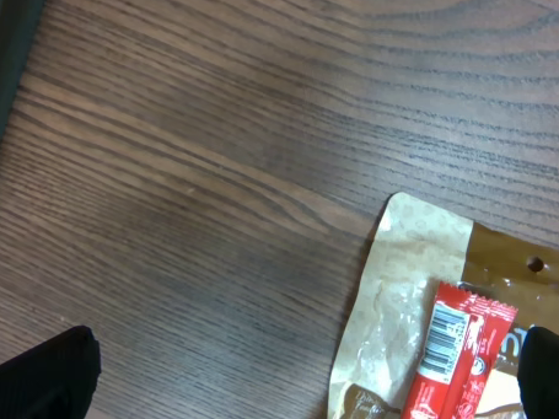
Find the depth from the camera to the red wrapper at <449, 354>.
16.9 centimetres
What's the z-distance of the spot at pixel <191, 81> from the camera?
20.2 centimetres
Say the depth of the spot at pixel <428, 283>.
18.2 centimetres
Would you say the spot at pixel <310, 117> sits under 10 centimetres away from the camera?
No
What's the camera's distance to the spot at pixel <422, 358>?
17.7 centimetres
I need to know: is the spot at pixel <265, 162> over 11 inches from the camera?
No
